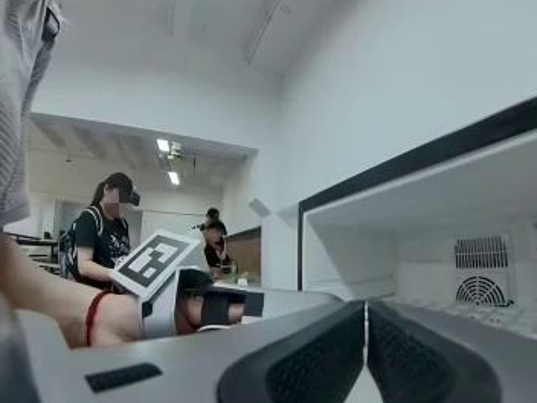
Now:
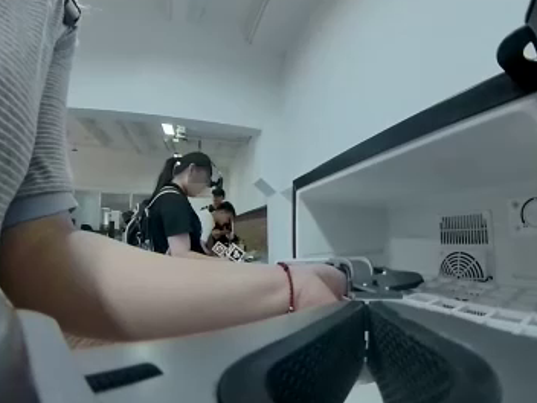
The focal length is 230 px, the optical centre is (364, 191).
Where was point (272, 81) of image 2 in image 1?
[269, 102]
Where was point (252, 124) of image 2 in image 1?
[248, 143]
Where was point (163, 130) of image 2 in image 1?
[159, 146]
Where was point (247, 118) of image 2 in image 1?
[244, 137]
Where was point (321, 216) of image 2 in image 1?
[328, 239]
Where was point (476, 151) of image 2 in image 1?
[515, 171]
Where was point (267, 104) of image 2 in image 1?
[264, 124]
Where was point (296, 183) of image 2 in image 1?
[303, 206]
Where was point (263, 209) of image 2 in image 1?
[257, 230]
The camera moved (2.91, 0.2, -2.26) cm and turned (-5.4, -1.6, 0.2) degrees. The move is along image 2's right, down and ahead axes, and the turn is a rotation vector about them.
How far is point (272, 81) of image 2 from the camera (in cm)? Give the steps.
In image 1: (269, 102)
Lens distortion: too large to triangulate
Estimated depth ≈ 219.0 cm
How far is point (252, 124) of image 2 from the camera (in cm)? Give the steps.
In image 1: (248, 143)
Lens distortion: too large to triangulate
Estimated depth ≈ 202.6 cm
